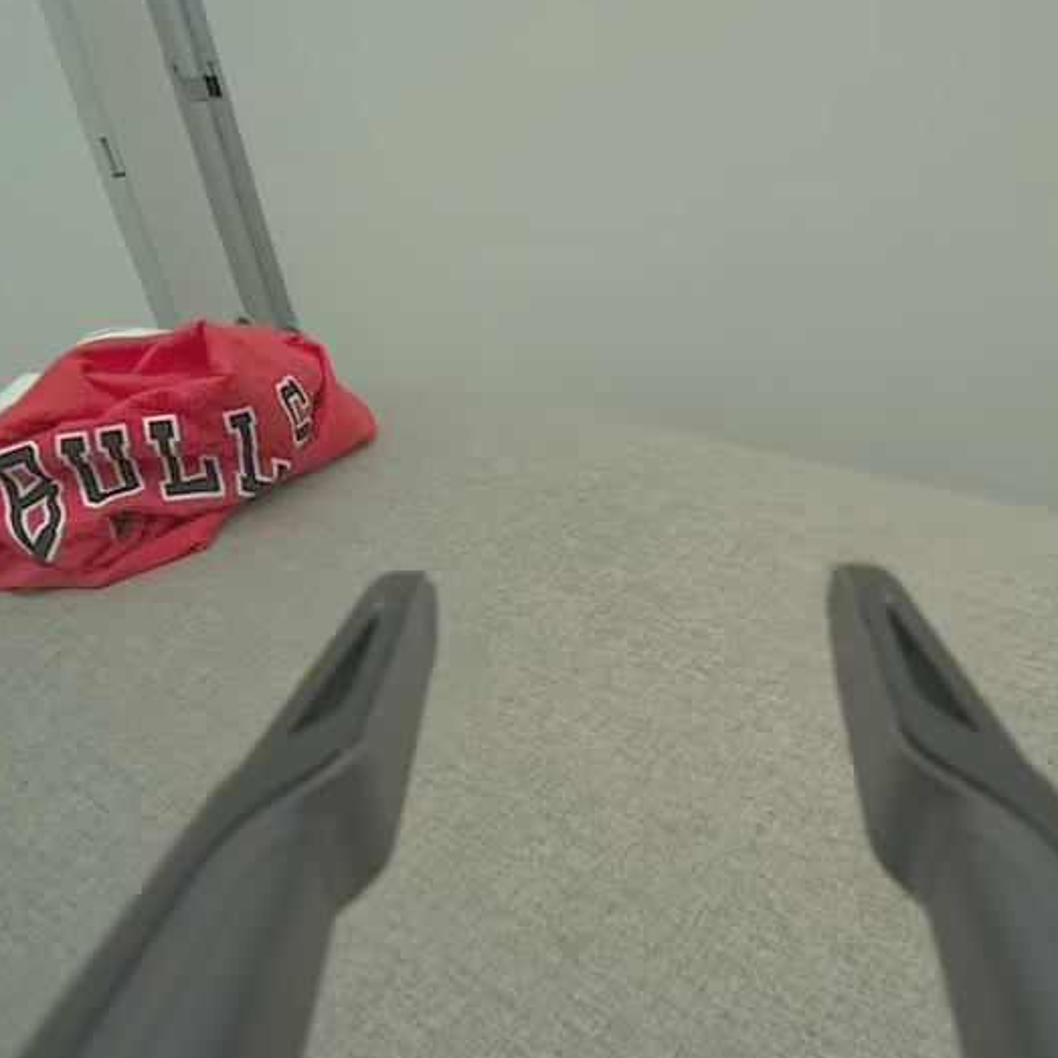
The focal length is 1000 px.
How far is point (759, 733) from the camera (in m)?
0.284
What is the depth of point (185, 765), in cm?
30.4
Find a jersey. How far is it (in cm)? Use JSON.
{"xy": [142, 454], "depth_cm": 40.3}
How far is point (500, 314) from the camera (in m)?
0.828
